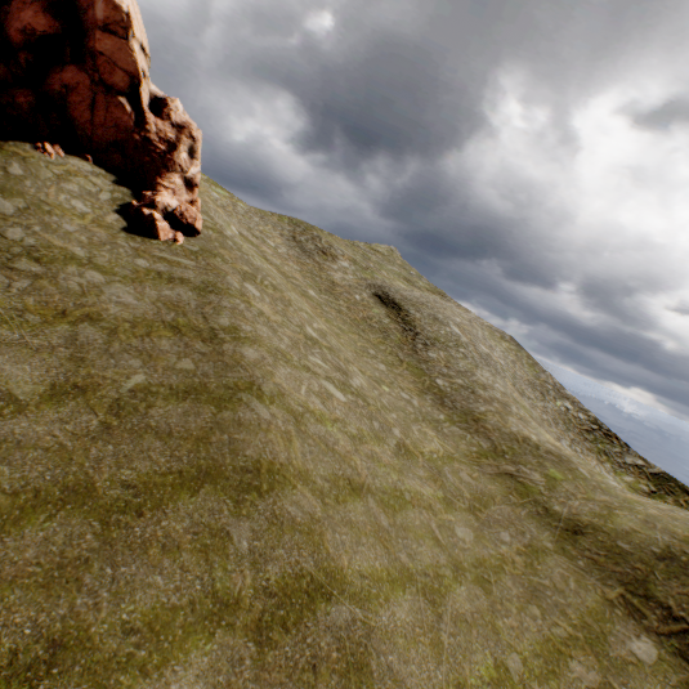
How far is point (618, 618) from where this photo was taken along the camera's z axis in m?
15.8

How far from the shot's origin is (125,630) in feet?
27.0

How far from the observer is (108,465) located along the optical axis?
414 inches

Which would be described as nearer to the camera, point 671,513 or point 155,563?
point 155,563

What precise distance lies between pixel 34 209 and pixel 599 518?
2895 cm

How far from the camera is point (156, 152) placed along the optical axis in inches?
873

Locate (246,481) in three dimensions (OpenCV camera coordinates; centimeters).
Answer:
(-275, 386, 1179)

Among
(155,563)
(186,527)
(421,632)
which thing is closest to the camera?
(155,563)

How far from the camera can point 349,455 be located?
16069mm

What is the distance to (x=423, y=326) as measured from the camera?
38035 millimetres

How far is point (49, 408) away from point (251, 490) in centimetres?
570

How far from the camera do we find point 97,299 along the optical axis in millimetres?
14542

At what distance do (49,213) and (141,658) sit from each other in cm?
1602

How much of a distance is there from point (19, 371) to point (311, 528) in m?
9.08

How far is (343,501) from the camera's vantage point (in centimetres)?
1377

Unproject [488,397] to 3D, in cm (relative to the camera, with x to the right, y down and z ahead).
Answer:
(1094, 398, 3103)

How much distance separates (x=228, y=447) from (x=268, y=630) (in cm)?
479

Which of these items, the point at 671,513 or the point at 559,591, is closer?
the point at 559,591

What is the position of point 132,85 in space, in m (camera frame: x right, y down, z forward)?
(-10.52, -12.86, 20.43)

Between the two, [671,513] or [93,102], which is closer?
[93,102]

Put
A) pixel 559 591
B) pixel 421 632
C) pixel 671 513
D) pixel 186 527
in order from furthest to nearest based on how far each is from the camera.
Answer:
pixel 671 513 → pixel 559 591 → pixel 421 632 → pixel 186 527

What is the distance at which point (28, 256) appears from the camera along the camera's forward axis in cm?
1435

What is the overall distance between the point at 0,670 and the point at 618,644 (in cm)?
1829
